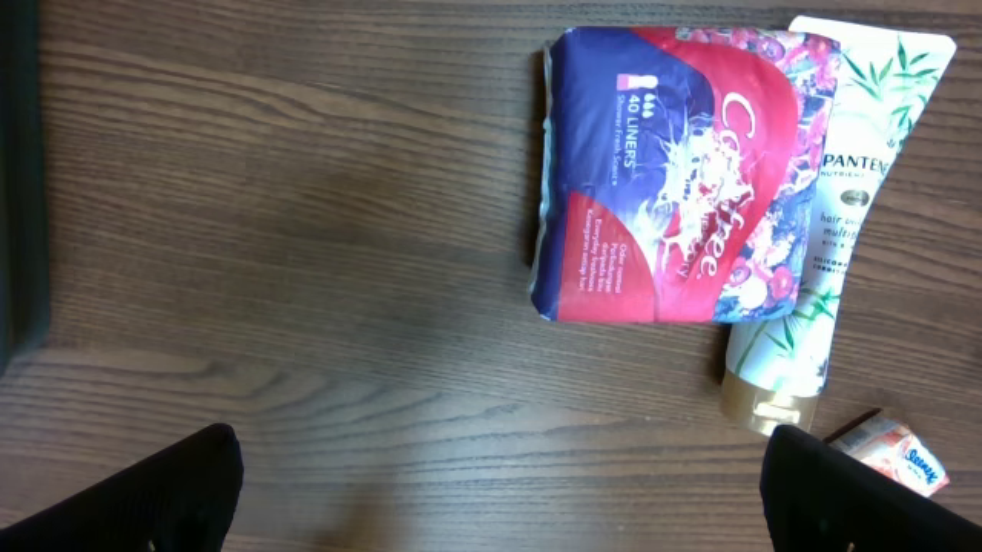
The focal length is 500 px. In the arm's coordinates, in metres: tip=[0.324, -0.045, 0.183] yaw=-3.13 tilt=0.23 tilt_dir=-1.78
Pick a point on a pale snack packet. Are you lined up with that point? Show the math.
Pale snack packet: at (881, 442)
Spot straight below the gripper: (473, 257)
Error right in the picture ≈ 0.249 m
Error up in the picture ≈ -0.110 m
Picture right, in the arm's axes = (cos(yaw), sin(yaw)) = (cos(-3.13), sin(-3.13)) = (-1.000, -0.012)
Picture up, in the arm's axes = (-sin(yaw), cos(yaw)) = (0.012, -1.000)
Move = error right * picture right + error up * picture up = 0.249 * (-1.000, -0.012) + (-0.110) * (0.012, -1.000) = (-0.250, 0.107) m
Goal = tip + move = (0.324, -0.045) + (-0.250, 0.107) = (0.074, 0.062) m
Length of the move = sqrt((-0.250)^2 + 0.107^2) = 0.272 m
Lined up (within 0.02 m)? 0.272 >= 0.02, so no
